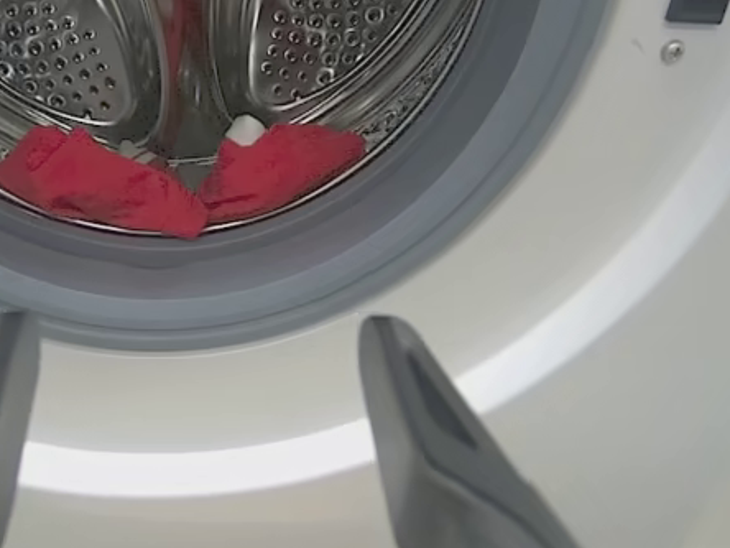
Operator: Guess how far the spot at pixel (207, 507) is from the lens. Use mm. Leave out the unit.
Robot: 390
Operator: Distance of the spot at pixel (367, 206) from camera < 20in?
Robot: yes
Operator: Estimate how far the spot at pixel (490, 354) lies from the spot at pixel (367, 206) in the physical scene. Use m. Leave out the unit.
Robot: 0.089
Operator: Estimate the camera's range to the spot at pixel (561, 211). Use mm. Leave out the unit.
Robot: 347
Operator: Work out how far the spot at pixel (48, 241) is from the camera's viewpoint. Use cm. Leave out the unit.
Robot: 34.5
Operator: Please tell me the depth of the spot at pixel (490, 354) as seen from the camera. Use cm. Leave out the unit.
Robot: 38.0
